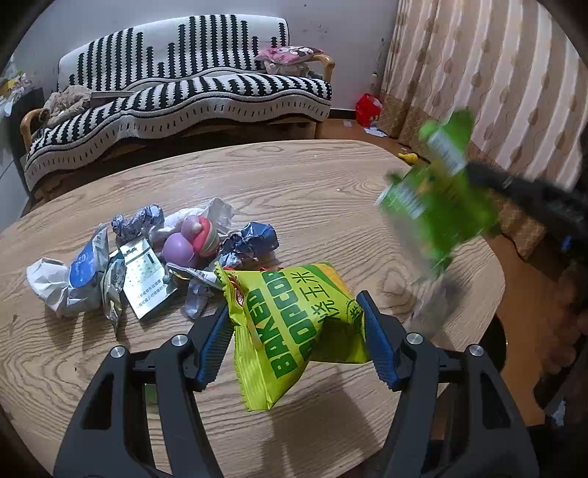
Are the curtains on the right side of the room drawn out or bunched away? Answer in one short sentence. The curtains are drawn out and hang down in folds.
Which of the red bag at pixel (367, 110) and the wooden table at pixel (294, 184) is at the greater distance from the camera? The red bag
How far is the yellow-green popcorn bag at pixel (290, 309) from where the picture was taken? Approx. 8.8 centimetres
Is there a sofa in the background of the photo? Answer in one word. Yes
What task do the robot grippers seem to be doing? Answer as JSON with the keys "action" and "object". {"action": "picking up or moving", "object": "green packets"}
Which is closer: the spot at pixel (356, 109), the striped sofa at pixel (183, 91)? The striped sofa at pixel (183, 91)
